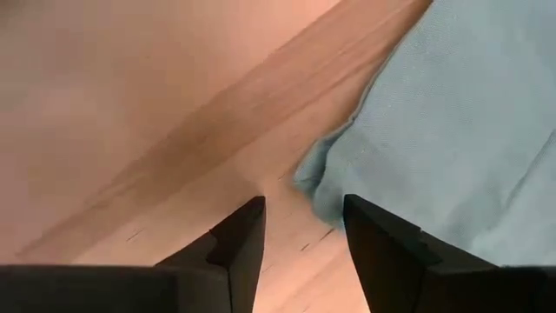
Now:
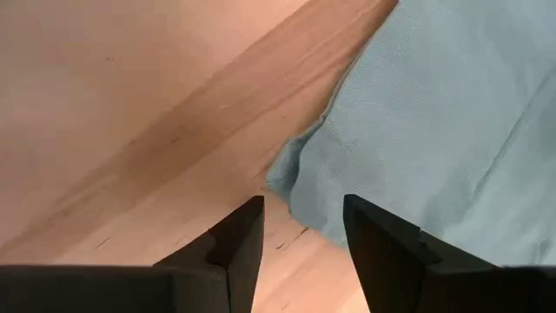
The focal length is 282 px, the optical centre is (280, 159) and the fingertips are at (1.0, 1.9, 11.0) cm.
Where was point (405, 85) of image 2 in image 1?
[437, 86]
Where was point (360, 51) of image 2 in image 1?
[393, 50]
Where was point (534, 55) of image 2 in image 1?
out of view
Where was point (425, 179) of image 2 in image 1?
[453, 184]
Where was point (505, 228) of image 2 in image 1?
[539, 238]
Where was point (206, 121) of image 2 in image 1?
[234, 120]
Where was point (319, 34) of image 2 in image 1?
[351, 32]
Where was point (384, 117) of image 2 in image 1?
[413, 120]
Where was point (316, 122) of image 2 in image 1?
[345, 123]
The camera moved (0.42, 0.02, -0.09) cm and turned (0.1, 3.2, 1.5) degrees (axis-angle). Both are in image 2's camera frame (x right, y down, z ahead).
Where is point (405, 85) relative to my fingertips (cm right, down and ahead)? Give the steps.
Same point in image 1: (437, 86)
Lens distortion: small, but there's too little parallax to triangulate reliably
Estimated depth ≈ 12.0 cm
Right of the camera = (x - centre x) · depth / focal length = (405 - 280) · 12.0 / 282 = 5.3 cm
Down from the camera = (y - centre y) · depth / focal length = (85 - 159) · 12.0 / 282 = -3.1 cm
Offset = (right, down, depth) - fingertips = (5.3, -3.1, 12.0) - (1.0, 1.9, 11.0) = (4.3, -5.0, 1.0) cm
Between the fingers? no
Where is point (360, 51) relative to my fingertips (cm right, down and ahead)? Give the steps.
Same point in image 1: (393, 50)
Lens distortion: small, but there's too little parallax to triangulate reliably
Estimated depth ≈ 10.6 cm
Right of the camera = (x - centre x) · depth / focal length = (360 - 280) · 10.6 / 282 = 3.0 cm
Down from the camera = (y - centre y) · depth / focal length = (51 - 159) · 10.6 / 282 = -4.1 cm
Offset = (right, down, depth) - fingertips = (3.0, -4.1, 10.6) - (1.0, 1.9, 11.0) = (2.0, -6.0, -0.4) cm
Between the fingers? no
